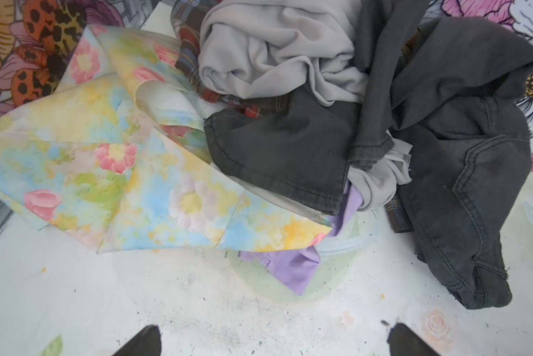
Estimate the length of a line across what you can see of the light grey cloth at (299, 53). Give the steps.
Physical size ≈ 16.2 cm
Endpoints: (200, 53), (354, 53)
Size in the image = 354 - 200 = 154 px
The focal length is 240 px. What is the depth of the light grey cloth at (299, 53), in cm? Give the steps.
Distance from the camera = focal length · physical size / size in the image = 240 · 16.2 / 154 = 25.2 cm
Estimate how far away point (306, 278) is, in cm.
29.1
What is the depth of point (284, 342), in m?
0.278
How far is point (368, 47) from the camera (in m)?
0.236
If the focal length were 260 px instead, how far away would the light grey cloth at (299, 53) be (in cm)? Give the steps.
Distance from the camera = focal length · physical size / size in the image = 260 · 16.2 / 154 = 27.4 cm
